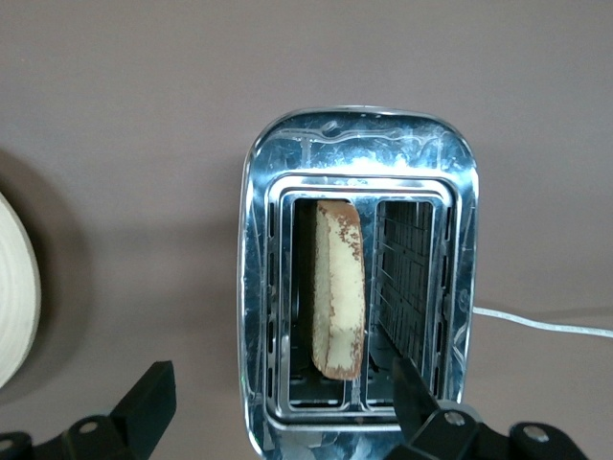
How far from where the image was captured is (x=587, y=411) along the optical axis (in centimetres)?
45.2

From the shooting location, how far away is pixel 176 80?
0.383 metres

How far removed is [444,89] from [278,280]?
29.8 cm

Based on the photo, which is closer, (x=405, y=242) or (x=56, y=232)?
(x=405, y=242)

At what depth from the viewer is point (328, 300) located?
0.196 meters

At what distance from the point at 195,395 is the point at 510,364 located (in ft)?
1.225

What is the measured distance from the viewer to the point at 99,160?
389 mm

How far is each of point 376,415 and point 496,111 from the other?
0.339 metres

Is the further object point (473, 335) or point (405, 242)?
point (473, 335)

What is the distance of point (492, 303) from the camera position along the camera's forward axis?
0.429m

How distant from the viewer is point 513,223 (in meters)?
0.419

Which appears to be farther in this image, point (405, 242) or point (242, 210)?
point (405, 242)

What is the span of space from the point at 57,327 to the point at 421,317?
15.39 inches

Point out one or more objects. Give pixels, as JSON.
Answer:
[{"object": "white cable", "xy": [547, 325]}]

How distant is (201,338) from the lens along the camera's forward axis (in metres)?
0.417

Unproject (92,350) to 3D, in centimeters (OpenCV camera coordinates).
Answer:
(-24.3, 13.3, 41.3)

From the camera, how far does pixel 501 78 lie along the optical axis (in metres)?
0.399

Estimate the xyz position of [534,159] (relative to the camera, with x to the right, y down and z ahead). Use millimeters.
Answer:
(253, -81, 412)
